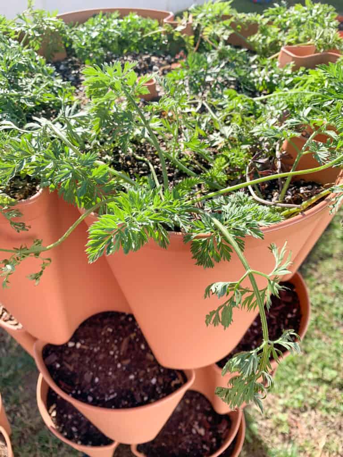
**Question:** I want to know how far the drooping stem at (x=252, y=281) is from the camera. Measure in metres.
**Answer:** 0.453 metres

